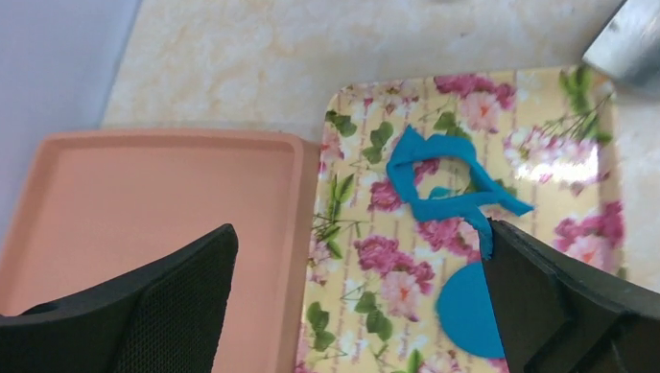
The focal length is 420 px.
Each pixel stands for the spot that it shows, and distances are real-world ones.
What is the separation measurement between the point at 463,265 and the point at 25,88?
1.560ft

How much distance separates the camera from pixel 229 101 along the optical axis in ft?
1.389

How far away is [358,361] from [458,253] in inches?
4.19

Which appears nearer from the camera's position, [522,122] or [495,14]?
[522,122]

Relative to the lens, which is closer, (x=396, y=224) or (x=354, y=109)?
(x=396, y=224)

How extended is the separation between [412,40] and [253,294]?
25.3cm

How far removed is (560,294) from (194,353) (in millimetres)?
92

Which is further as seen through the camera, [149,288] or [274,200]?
[274,200]

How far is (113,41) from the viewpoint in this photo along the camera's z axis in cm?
52.8

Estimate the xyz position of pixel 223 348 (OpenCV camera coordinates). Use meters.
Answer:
(-0.085, 0.131, 0.345)

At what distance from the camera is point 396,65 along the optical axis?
35.3 centimetres

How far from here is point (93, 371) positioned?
0.072 metres

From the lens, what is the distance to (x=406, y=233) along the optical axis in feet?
1.012

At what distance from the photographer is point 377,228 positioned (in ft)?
1.048

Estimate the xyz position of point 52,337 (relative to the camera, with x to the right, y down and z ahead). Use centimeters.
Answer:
(-4.0, 2.2, 6.3)

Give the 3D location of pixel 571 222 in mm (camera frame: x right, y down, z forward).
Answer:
(161, 24, 263)

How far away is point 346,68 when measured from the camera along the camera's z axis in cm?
37.3

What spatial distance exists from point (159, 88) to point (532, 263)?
460 mm

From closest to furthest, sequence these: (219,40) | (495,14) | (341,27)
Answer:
(495,14) → (341,27) → (219,40)

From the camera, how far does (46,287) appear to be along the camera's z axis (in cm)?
44.3

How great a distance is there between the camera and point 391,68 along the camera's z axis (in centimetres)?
35.4

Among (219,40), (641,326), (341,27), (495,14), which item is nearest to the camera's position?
(641,326)

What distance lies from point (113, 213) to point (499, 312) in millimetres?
405
